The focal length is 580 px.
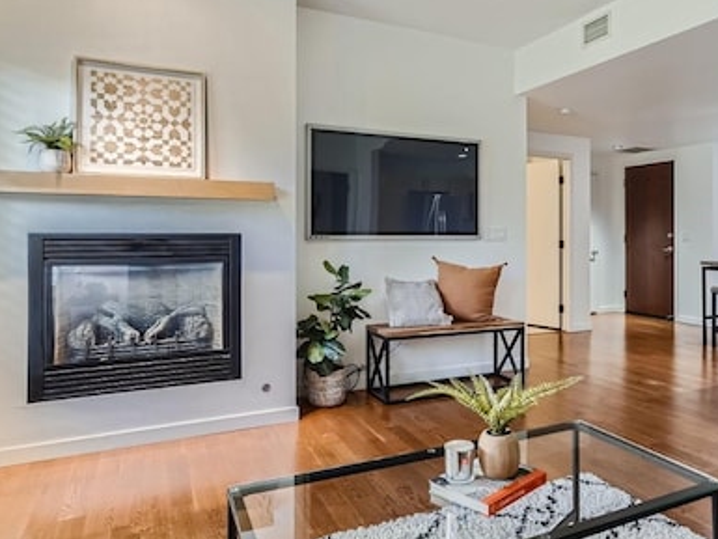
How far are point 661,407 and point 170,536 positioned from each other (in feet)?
9.44

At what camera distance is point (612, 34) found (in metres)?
3.52

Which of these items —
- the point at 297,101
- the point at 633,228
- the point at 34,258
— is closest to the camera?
the point at 34,258

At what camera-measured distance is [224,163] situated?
337 centimetres

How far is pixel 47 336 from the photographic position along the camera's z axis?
3127 mm

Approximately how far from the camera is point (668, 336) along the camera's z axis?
19.7 feet

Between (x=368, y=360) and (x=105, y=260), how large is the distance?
182 cm

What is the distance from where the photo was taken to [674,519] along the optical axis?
6.95 feet

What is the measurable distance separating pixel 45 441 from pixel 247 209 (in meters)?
1.51

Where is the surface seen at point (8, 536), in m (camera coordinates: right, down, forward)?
(-1.26, 0.97, 2.40)

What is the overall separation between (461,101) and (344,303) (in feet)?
6.13

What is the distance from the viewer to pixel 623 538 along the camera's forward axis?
2.00 metres

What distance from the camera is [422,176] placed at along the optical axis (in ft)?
14.1

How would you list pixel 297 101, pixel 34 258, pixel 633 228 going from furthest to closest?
pixel 633 228 → pixel 297 101 → pixel 34 258

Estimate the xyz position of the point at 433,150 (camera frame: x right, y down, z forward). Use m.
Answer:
(0.58, -0.91, 4.31)

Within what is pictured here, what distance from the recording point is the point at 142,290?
3288mm

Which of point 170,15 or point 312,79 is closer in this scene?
point 170,15

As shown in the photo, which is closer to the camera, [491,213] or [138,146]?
[138,146]

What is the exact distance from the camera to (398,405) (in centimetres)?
384

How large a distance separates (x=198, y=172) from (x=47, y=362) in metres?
1.19

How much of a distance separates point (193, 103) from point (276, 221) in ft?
2.58

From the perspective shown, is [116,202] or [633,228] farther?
[633,228]

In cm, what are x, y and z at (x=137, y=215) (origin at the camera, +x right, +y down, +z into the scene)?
(-115, -30, 325)
